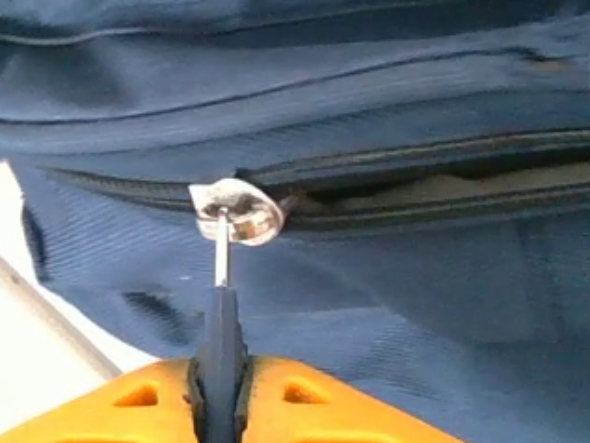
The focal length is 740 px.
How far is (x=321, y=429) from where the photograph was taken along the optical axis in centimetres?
7.5

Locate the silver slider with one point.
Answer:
[239,209]

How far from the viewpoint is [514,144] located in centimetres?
11.5

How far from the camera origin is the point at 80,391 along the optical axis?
1.119 ft

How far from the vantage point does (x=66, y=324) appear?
34.3cm

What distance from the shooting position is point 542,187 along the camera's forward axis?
12.1 cm

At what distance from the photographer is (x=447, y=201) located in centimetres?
12.4

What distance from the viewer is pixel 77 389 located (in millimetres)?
343
